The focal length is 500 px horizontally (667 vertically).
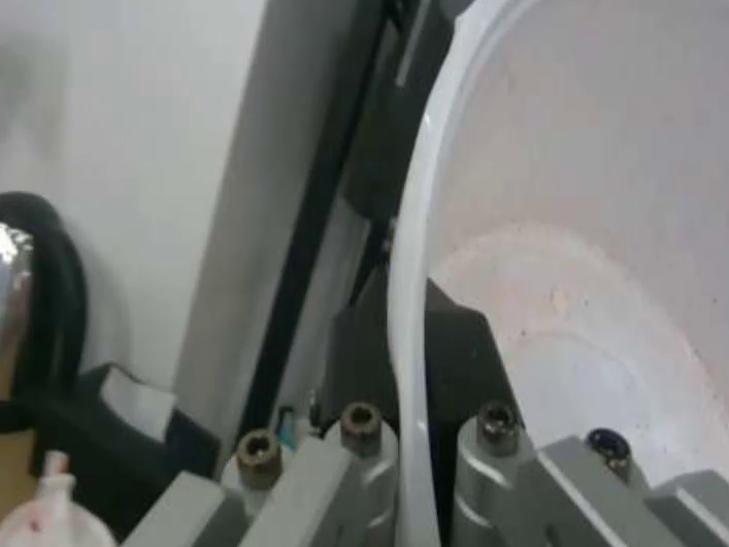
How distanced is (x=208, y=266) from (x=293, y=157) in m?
0.192

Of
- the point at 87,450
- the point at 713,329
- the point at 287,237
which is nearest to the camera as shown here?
the point at 713,329

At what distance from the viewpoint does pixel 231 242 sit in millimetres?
735

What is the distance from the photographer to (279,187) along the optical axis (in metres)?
0.796

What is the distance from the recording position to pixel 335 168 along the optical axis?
724 mm

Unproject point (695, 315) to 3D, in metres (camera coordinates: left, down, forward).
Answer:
(-0.139, 0.013, 0.212)

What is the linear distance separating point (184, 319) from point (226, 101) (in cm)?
24.3

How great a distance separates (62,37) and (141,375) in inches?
15.26

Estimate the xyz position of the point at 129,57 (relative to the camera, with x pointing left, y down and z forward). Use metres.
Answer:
(0.319, -0.220, 0.683)

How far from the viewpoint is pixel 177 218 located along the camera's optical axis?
0.710m

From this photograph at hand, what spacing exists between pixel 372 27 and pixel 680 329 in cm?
49.8

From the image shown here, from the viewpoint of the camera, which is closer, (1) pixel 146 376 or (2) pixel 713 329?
(2) pixel 713 329

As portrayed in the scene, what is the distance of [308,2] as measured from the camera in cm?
66.3

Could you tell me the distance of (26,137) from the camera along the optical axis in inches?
30.46

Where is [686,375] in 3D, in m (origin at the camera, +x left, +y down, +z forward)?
(-0.136, 0.032, 0.212)

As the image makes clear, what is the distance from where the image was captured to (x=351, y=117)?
2.232 ft

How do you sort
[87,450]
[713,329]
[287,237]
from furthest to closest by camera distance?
1. [287,237]
2. [87,450]
3. [713,329]

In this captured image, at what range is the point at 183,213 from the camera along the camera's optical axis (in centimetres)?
70.7

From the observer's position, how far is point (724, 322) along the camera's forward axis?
0.685ft

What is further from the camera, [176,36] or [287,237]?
[287,237]

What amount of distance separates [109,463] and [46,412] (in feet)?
0.312

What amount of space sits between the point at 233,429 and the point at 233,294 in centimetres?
26.0

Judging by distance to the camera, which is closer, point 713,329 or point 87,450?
point 713,329
